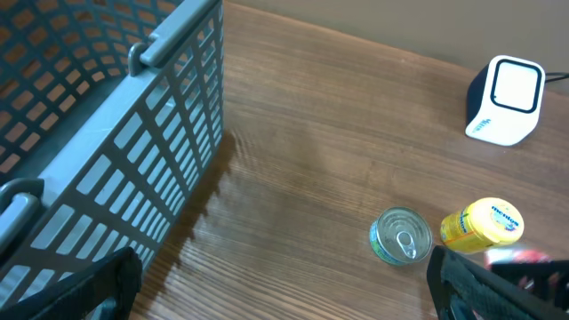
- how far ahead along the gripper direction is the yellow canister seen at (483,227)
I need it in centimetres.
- The along-axis distance from the fingertips to the yellow canister seen at (483,227) works out to 19.7 centimetres.
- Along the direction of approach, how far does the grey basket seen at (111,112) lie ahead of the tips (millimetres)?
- The forward distance from the fingertips along the gripper's axis to the grey basket seen at (111,112) is 83 millimetres.
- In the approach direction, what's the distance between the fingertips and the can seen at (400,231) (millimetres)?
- The gripper's remaining advance to be level with the can seen at (400,231) is 234 millimetres.
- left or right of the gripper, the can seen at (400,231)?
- Relative to my fingers, the can seen at (400,231) is on my right.
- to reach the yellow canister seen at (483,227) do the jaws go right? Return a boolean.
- True
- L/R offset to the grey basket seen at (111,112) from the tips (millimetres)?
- Laterally, the grey basket seen at (111,112) lies away from the gripper tips by 95 millimetres to the left.
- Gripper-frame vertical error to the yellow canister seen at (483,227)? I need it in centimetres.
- The up/down offset of the yellow canister seen at (483,227) from the tool axis, in the gripper's own frame, is 14.6 centimetres down.
